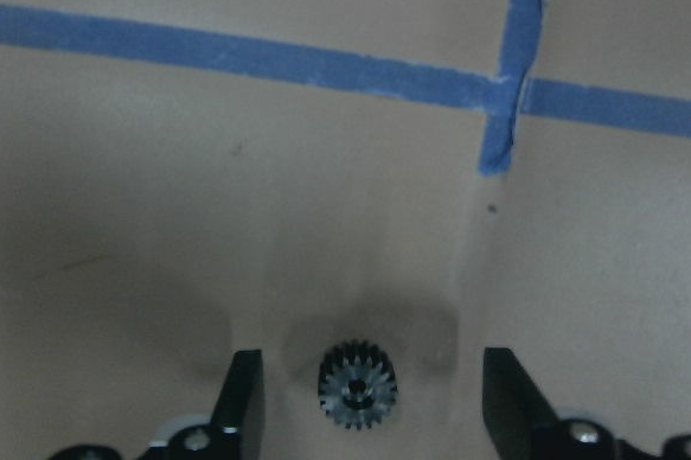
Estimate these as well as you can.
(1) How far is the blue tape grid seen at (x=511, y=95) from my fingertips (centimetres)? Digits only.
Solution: 8.8
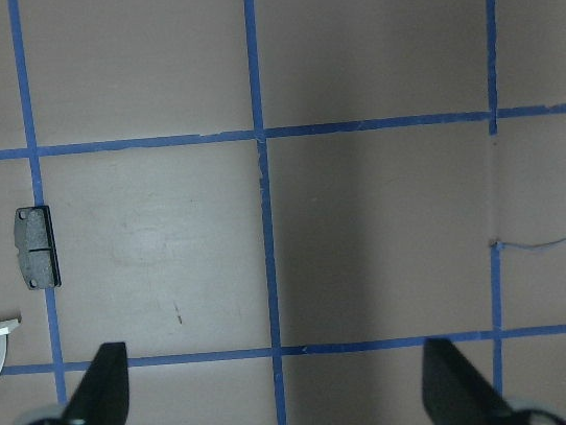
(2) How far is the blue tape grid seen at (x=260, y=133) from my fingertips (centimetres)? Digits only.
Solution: 36.1
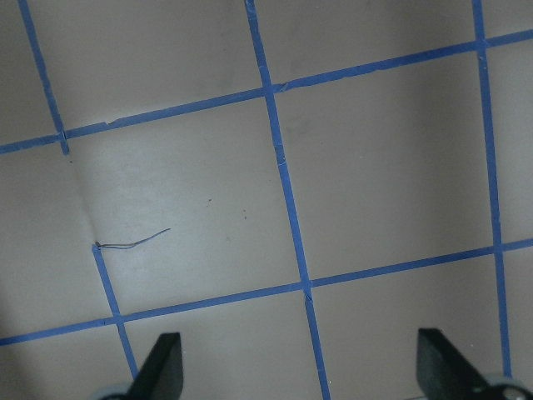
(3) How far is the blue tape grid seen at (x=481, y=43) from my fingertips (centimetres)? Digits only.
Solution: 41.5
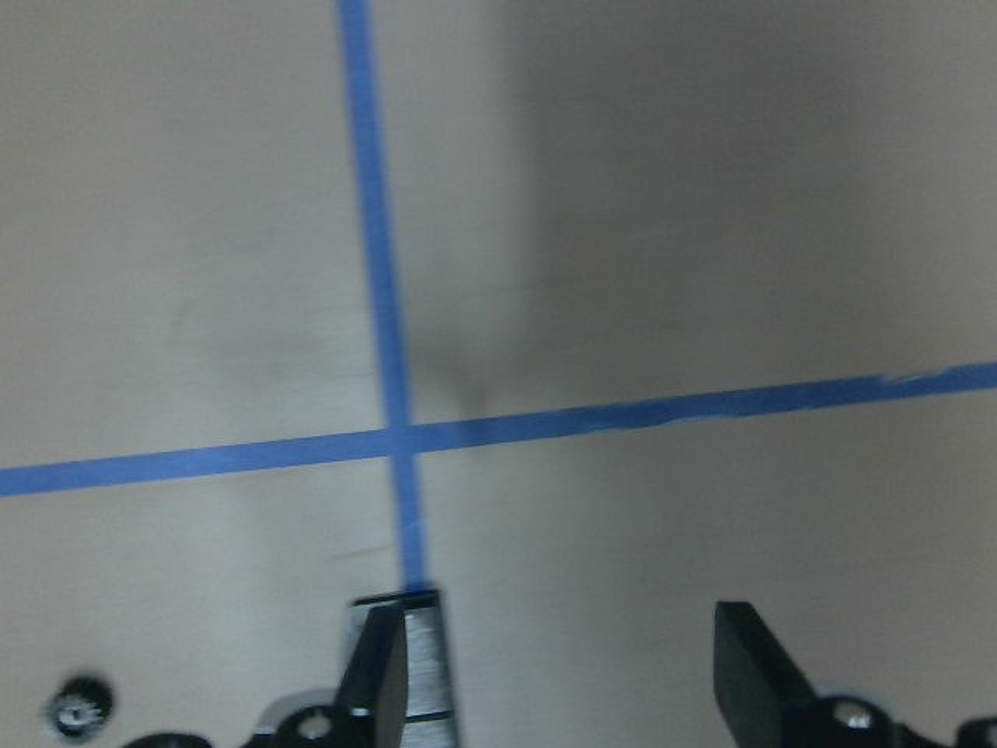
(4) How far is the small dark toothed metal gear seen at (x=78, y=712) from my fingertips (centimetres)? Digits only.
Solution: 21.1
